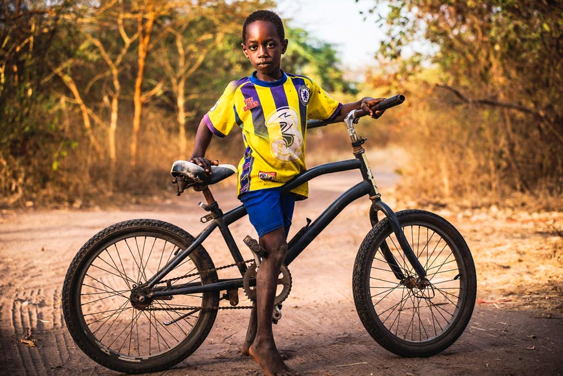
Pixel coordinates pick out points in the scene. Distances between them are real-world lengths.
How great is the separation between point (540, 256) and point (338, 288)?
7.06 feet

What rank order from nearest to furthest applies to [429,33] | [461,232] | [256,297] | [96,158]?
1. [256,297]
2. [461,232]
3. [429,33]
4. [96,158]

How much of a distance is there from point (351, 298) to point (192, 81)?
15.0 m

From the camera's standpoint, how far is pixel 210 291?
3.02m

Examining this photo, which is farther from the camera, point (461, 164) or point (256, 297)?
point (461, 164)

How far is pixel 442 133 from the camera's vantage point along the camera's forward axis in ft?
31.7

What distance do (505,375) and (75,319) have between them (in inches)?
89.9

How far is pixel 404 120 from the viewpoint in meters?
9.80

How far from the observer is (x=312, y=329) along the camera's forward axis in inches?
145

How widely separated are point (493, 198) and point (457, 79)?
225 cm

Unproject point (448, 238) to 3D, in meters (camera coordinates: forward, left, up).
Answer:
(3.27, -1.00, -0.30)

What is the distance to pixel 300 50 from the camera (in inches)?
1136

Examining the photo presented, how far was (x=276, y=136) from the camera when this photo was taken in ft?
9.53

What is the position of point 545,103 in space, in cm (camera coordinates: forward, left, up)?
(819, -395, 126)

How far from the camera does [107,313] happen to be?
4039 mm

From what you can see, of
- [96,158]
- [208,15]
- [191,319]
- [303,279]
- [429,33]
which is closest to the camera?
[191,319]

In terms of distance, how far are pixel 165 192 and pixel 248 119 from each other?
9.06 metres

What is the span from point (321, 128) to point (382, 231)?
26.6 meters

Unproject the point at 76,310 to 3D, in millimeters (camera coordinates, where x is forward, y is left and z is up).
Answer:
(2949, 1106, -657)

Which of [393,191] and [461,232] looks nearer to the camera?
[461,232]

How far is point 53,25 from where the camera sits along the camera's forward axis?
30.7ft

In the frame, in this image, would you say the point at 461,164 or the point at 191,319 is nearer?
the point at 191,319

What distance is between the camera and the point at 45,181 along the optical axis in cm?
955
